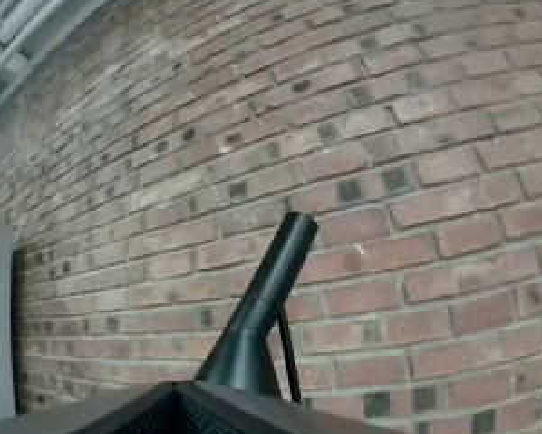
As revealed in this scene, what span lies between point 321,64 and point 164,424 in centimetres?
63.5

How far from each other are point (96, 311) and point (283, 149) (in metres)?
0.57

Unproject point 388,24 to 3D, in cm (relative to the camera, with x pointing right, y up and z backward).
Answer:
(27.2, 40.3, -54.2)

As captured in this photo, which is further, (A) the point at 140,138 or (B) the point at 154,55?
(B) the point at 154,55

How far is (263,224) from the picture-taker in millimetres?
505

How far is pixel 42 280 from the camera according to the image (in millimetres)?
622

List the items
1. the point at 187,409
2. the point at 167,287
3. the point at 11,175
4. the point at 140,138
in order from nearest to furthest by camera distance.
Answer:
the point at 187,409 < the point at 167,287 < the point at 140,138 < the point at 11,175

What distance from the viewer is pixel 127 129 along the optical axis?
2.163 feet

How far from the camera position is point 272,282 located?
0.29 meters

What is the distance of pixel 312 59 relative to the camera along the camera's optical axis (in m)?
0.56

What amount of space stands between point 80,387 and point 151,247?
43.1cm

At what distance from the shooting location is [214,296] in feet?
1.61

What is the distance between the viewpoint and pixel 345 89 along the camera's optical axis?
531mm

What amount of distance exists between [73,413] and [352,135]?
537 millimetres

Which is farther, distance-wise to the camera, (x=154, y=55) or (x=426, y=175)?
(x=154, y=55)

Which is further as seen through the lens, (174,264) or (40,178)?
(40,178)

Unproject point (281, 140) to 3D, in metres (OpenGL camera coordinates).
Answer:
(0.024, 0.147, -0.537)

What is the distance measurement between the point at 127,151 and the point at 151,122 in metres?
0.10

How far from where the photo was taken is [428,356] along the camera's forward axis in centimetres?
39.0

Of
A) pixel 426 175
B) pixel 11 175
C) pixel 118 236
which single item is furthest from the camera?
pixel 11 175

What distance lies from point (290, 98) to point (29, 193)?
0.93m

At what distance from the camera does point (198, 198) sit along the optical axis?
552 mm

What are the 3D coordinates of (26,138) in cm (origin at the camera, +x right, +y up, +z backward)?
(-100.4, 37.0, -84.2)
